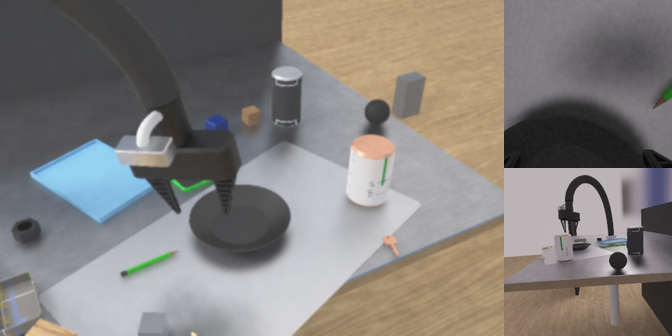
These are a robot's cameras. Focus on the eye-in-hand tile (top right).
Q1. Tell me the distance from the viewpoint to the point at [631, 110]. Answer in centimeters. Format: JSON
A1. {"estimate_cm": 25}

Q2. What depth would a depth sensor at the camera report for the point at [612, 115], in centimeters? Format: JSON
A2. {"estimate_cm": 26}

Q3. Not the pixel distance, the real one: how far is the point at [631, 110] from the point at [612, 115], in centimeters? Format: JSON
A3. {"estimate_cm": 2}

